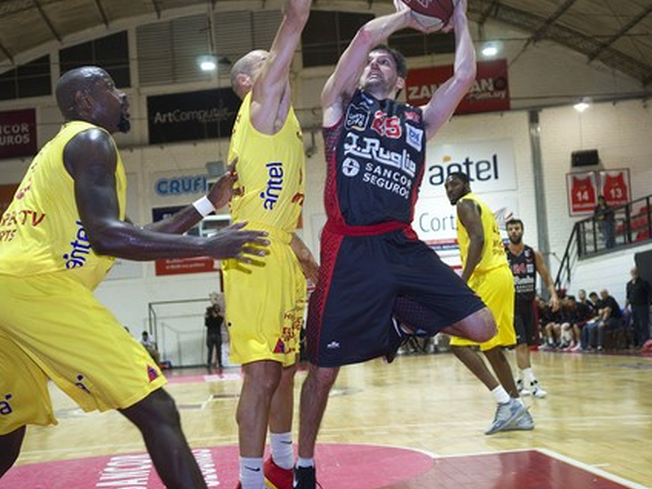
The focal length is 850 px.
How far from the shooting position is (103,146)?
282cm

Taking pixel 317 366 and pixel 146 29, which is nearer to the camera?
pixel 317 366

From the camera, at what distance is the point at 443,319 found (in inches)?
150

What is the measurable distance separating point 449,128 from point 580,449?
2307cm

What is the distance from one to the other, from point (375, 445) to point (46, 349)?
12.7 feet

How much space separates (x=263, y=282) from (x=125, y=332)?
3.05ft

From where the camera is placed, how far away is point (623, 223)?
24.7m

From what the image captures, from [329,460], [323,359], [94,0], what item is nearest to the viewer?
[323,359]

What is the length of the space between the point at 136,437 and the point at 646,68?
2418 centimetres

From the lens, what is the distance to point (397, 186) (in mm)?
3831

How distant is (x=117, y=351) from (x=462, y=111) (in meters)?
25.2

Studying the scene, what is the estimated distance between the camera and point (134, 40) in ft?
93.5

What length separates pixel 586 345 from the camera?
20535 millimetres

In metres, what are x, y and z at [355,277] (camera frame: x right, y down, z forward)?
(0.13, 0.15, 3.70)

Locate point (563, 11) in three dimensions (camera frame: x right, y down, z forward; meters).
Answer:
(7.01, -6.86, 25.59)

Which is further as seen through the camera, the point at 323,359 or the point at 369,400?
the point at 369,400

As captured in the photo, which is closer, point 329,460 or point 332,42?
point 329,460

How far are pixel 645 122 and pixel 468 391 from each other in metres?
20.3

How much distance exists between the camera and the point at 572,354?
1935 centimetres

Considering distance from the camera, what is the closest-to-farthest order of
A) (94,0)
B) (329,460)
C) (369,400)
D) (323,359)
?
(323,359) < (329,460) < (369,400) < (94,0)

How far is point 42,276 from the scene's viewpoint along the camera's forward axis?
2.83 metres

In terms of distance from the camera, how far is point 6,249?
289 centimetres

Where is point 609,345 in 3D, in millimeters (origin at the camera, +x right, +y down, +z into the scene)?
(6523, 2325, 19609)
